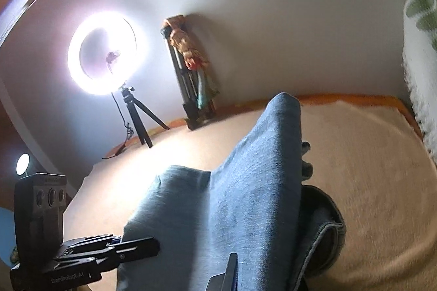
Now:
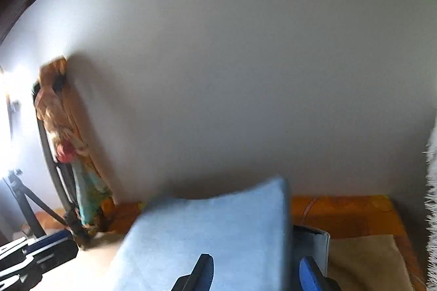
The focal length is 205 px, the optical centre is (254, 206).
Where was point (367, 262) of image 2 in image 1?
[377, 113]
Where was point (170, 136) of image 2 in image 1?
[261, 57]
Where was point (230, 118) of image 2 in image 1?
[293, 46]
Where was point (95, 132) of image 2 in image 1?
[209, 58]
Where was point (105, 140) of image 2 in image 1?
[216, 62]
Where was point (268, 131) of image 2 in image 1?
[313, 52]
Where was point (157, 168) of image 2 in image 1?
[251, 76]
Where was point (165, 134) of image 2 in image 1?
[258, 56]
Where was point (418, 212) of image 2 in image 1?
hidden
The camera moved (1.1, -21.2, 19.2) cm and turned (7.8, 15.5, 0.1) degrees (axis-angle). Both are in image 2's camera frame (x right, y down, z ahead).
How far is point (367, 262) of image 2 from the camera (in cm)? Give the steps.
Same point in image 1: (377, 113)
Lens distortion: too large to triangulate
Estimated depth ≈ 22.2 cm
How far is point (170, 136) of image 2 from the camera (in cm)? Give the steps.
Same point in image 1: (261, 57)
Lens distortion: too large to triangulate
Estimated depth ≈ 23.4 cm
